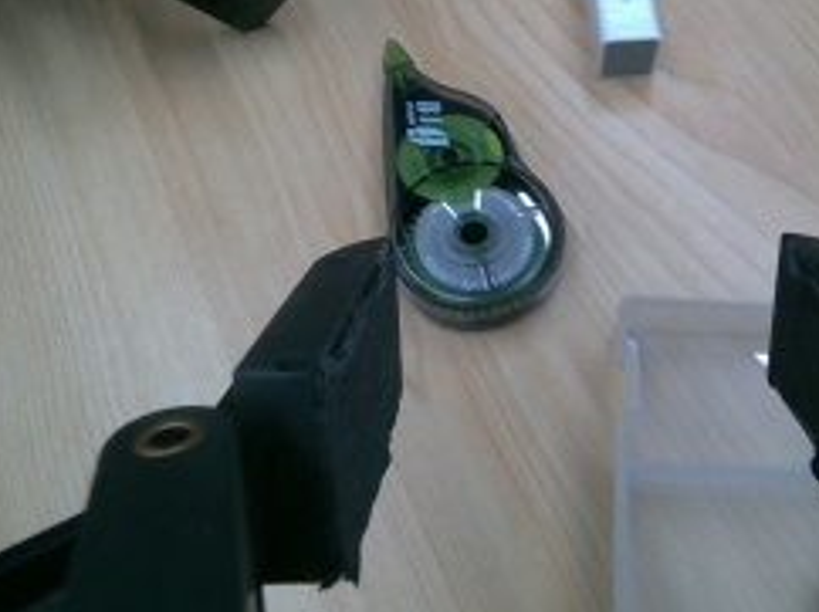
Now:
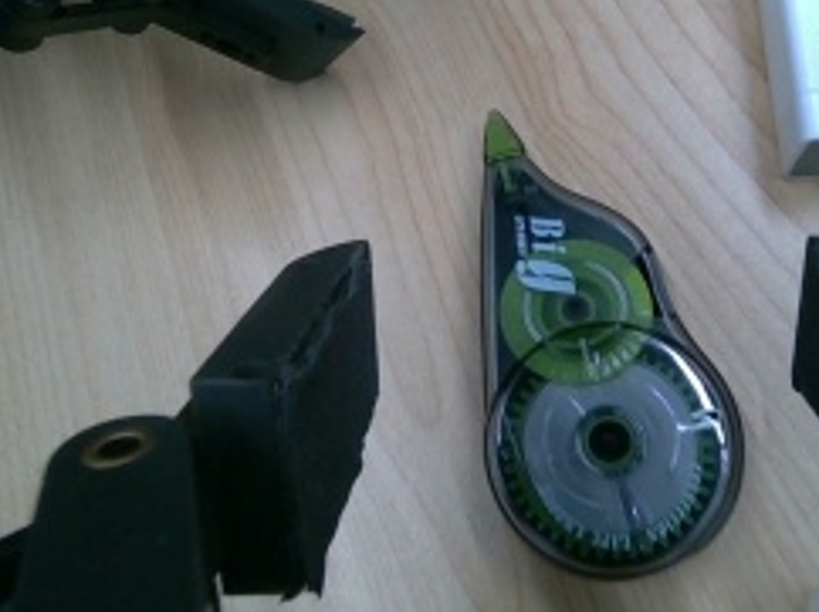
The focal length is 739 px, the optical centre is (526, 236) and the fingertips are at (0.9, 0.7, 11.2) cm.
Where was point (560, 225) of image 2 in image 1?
[437, 104]
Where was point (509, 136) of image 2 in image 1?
[401, 54]
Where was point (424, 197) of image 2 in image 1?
[343, 105]
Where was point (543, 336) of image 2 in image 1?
[427, 172]
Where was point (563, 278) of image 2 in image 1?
[440, 137]
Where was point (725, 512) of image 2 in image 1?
[550, 269]
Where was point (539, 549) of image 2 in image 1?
[429, 311]
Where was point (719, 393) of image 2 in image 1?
[549, 204]
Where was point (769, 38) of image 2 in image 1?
out of view
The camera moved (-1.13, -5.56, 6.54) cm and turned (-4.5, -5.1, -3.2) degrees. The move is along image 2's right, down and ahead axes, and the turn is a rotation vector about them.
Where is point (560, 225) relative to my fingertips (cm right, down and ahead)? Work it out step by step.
Match in image 1: (437, 104)
Lens distortion: small
With the camera's turn undone = (437, 104) rotated by (4.5, 5.1, 3.2) degrees = (511, 41)
Parallax in y = 41 - 225 = -184 px
Pixels from centre = 41 - 236 = -195 px
Depth = (focal length * move down - pixels from centre * move ahead) / parallax = (739 * (-5.56) - (-195) * 6.54) / (-184) = (-4108.84 - (-1275.3)) / (-184) = -2833.54 / (-184) = 15.4 cm
Right of the camera = (x - centre x) * depth / focal length = (560 - 526) * 15.4 / 739 = 0.7 cm
Down from the camera = (y - centre y) * depth / focal length = (225 - 236) * 15.4 / 739 = -0.2 cm
From the fingertips = (right, down, depth) - fingertips = (0.7, -0.2, 15.4) - (0.9, 0.7, 11.2) = (-0.2, -0.9, 4.2) cm
Between the fingers? no
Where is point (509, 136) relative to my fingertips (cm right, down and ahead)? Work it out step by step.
Match in image 1: (401, 54)
Lens distortion: small
With the camera's turn undone = (401, 54) rotated by (4.5, 5.1, 3.2) degrees = (478, -12)
Parallax in y = -12 - 136 = -148 px
Pixels from centre = -12 - 236 = -248 px
Depth = (focal length * move down - pixels from centre * move ahead) / parallax = (739 * (-5.56) - (-248) * 6.54) / (-148) = (-4108.84 - (-1621.92)) / (-148) = -2486.92 / (-148) = 16.8 cm
Right of the camera = (x - centre x) * depth / focal length = (509 - 526) * 16.8 / 739 = -0.4 cm
Down from the camera = (y - centre y) * depth / focal length = (136 - 236) * 16.8 / 739 = -2.3 cm
From the fingertips = (right, down, depth) - fingertips = (-0.4, -2.3, 16.8) - (0.9, 0.7, 11.2) = (-1.3, -3.0, 5.6) cm
Between the fingers? no
